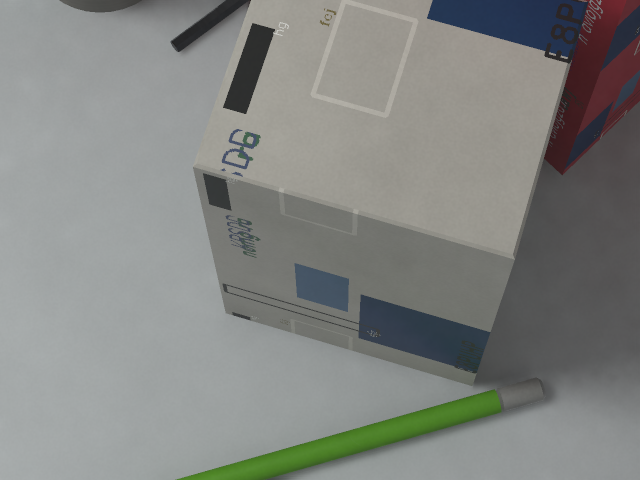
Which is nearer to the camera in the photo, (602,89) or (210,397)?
(602,89)

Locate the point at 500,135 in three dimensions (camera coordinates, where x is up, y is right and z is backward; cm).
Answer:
(2.5, 4.3, -41.0)

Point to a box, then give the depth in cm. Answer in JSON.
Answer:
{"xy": [382, 168], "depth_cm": 40.8}

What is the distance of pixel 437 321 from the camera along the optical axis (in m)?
0.470

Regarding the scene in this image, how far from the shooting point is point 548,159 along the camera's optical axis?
0.545 meters

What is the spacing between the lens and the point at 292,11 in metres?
0.420

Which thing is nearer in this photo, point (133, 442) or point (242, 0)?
point (133, 442)

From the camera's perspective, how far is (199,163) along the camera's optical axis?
1.340 feet

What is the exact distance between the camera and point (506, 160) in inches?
16.06

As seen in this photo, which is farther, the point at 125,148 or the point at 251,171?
the point at 125,148

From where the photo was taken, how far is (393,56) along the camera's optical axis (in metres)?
0.416

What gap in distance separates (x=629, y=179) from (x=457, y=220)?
15.8 cm

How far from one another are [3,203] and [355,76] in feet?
0.563

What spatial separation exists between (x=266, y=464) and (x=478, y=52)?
0.156 meters

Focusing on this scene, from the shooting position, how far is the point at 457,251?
0.409 m

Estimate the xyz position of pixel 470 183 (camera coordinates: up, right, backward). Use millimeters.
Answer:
(13, 35, -406)

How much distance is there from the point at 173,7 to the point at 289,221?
162 mm

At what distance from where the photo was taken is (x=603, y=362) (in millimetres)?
528
